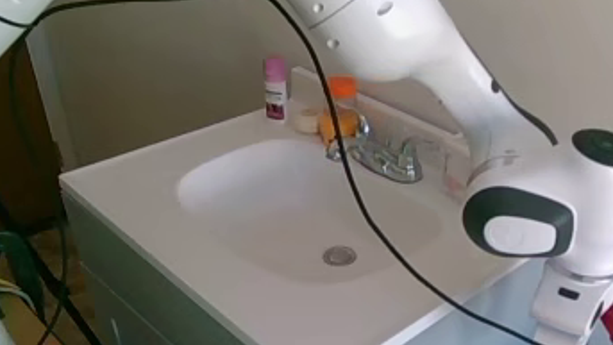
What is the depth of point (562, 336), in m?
0.705
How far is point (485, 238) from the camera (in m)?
0.678
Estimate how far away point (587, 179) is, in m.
0.644
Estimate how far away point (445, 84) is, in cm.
70.6
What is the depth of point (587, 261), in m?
0.698
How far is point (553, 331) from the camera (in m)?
0.710
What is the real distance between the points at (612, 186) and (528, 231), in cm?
8.6
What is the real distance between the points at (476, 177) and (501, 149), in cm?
4.5
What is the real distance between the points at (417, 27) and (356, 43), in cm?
5.1
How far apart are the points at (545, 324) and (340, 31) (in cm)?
35.2
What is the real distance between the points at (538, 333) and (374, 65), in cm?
31.6
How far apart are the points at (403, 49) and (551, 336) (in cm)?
32.2
